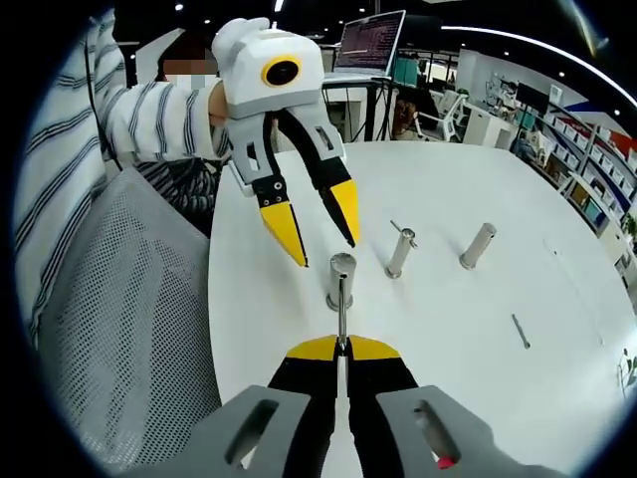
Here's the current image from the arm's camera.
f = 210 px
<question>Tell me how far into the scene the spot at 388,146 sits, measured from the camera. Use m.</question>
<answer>0.479</answer>
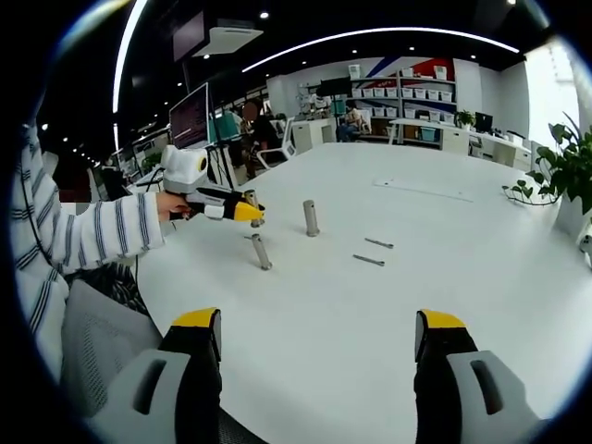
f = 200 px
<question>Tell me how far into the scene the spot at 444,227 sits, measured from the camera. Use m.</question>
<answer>0.317</answer>
